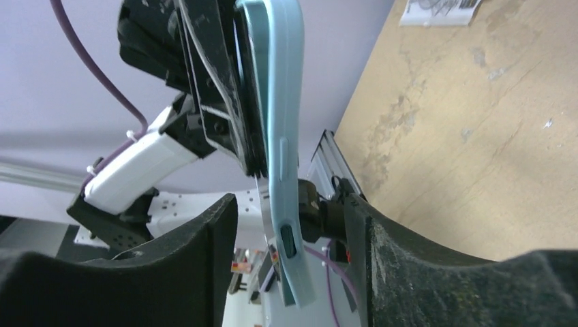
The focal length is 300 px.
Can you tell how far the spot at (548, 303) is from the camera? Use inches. 1.3 in
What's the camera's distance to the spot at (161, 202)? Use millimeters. 451 mm
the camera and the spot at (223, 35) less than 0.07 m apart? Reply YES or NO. NO
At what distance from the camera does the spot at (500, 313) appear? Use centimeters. 4.2 cm
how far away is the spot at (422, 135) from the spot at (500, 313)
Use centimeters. 39.7 cm
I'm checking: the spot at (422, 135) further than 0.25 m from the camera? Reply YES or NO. YES
